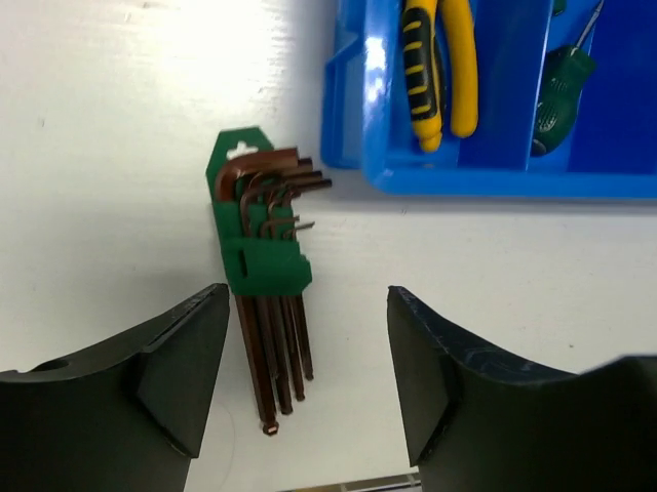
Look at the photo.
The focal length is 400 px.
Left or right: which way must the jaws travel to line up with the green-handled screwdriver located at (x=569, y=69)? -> Right.
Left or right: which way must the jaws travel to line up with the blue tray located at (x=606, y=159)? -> Right.
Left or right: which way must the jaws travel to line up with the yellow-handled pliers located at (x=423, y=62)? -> Right.
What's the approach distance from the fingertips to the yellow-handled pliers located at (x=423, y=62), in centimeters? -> Roughly 10.2 centimeters.
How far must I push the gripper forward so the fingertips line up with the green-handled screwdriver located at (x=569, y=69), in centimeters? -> Roughly 13.6 centimeters.
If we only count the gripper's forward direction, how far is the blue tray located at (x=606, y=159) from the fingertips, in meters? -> Roughly 0.110 meters.
